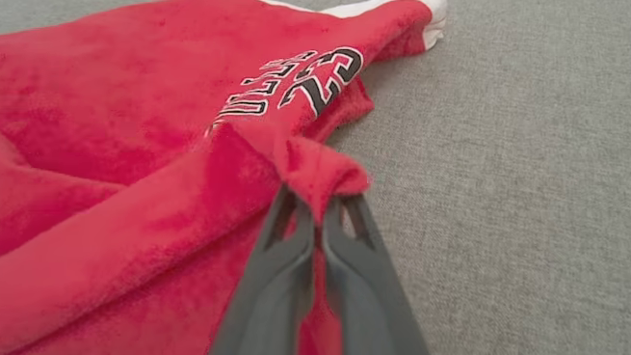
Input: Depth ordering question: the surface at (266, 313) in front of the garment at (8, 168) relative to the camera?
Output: yes
